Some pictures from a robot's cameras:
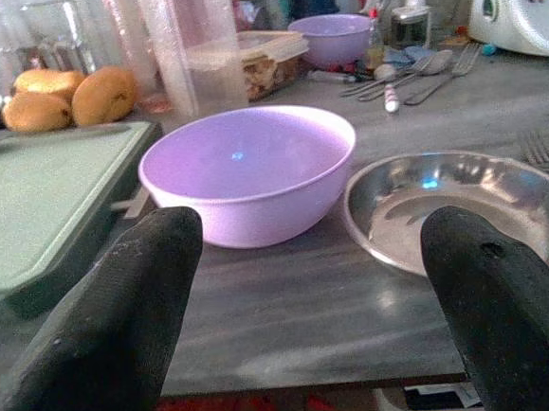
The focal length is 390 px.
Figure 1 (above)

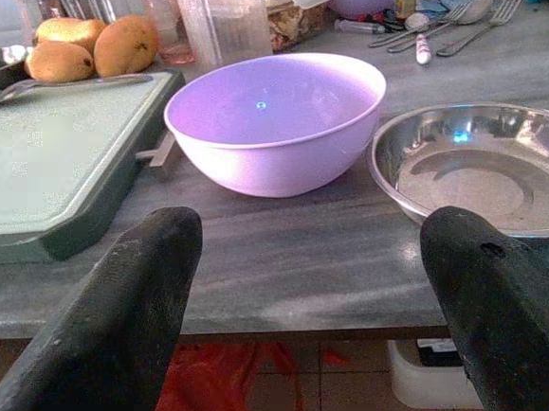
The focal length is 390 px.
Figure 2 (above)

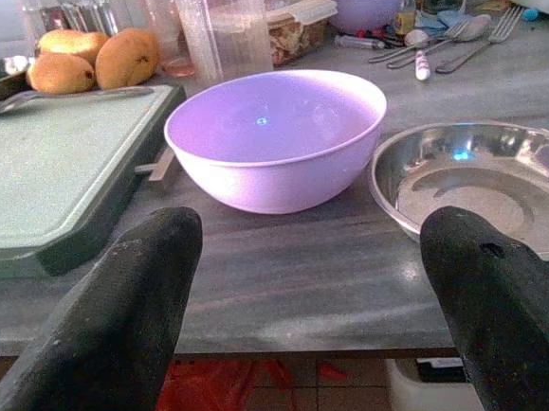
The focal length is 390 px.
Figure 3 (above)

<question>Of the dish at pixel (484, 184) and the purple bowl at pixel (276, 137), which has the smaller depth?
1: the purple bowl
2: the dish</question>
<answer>2</answer>
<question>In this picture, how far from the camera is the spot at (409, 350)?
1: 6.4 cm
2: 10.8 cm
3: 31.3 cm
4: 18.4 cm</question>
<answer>4</answer>
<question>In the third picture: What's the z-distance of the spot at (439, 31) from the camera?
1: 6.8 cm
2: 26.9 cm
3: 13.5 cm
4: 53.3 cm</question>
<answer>4</answer>
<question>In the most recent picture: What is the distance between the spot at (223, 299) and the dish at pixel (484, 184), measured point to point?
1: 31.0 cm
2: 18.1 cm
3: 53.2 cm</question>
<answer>2</answer>
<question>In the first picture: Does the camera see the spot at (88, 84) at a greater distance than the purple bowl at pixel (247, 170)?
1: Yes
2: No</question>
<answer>1</answer>
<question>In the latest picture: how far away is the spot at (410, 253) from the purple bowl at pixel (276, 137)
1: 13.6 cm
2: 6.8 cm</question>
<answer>1</answer>
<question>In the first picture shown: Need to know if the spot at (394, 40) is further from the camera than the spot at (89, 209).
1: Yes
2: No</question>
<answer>1</answer>
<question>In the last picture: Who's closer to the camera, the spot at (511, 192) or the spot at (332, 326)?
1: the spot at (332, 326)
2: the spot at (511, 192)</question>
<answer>1</answer>
